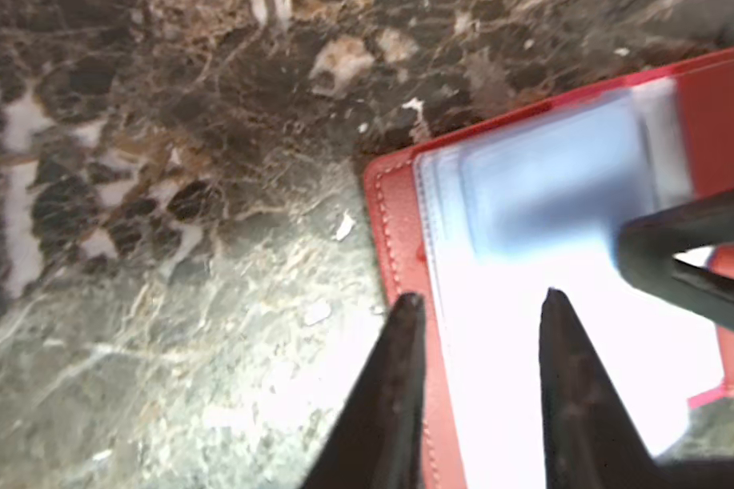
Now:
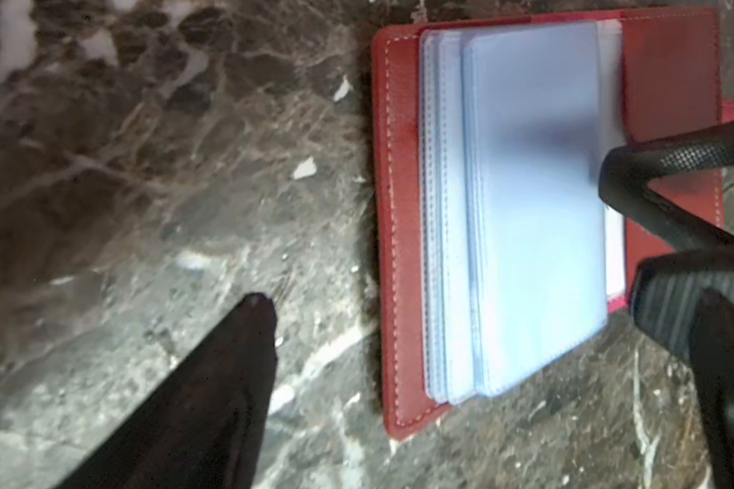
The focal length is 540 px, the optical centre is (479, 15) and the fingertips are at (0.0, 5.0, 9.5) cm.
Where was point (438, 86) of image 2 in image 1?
[441, 209]
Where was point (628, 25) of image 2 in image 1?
[684, 79]
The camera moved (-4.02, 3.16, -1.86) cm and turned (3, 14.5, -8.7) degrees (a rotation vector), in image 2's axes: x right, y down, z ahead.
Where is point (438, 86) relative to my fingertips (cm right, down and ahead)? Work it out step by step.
In image 1: (441, 209)
Lens distortion: small
Corrected for the turn = (441, 209) rotated by (-3, -14.5, 8.7) degrees = (262, 235)
Disparity in x = 262 - 438 = -176 px
Pixels from centre = 262 - 479 = -217 px
Depth = (focal length × move right - pixels from centre × move ahead) / disparity = (540 × (-4.02) - (-217) × (-1.86)) / (-176) = (-2170.8 - 403.62) / (-176) = -2574.42 / (-176) = 14.6 cm
Right of the camera = (x - centre x) × depth / focal length = (438 - 479) × 14.6 / 540 = -1.1 cm
Down from the camera = (y - centre y) × depth / focal length = (86 - 15) × 14.6 / 540 = 1.9 cm
From the fingertips = (right, down, depth) - fingertips = (-1.1, 1.9, 14.6) - (0.0, 5.0, 9.5) = (-1.1, -3.1, 5.1) cm
Would the fingertips close on that exact spot? no
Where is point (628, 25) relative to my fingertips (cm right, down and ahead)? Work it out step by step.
In image 1: (684, 79)
Lens distortion: small
Corrected for the turn = (684, 79) rotated by (-3, -14.5, 8.7) degrees = (527, 122)
Disparity in x = 527 - 628 = -101 px
Pixels from centre = 527 - 479 = 48 px
Depth = (focal length × move right - pixels from centre × move ahead) / disparity = (540 × (-4.02) - 48 × (-1.86)) / (-101) = (-2170.8 - (-89.28)) / (-101) = -2081.52 / (-101) = 20.6 cm
Right of the camera = (x - centre x) × depth / focal length = (628 - 479) × 20.6 / 540 = 5.7 cm
Down from the camera = (y - centre y) × depth / focal length = (25 - 15) × 20.6 / 540 = 0.4 cm
From the fingertips = (right, down, depth) - fingertips = (5.7, 0.4, 20.6) - (0.0, 5.0, 9.5) = (5.7, -4.6, 11.1) cm
Would the fingertips close on that exact spot? no
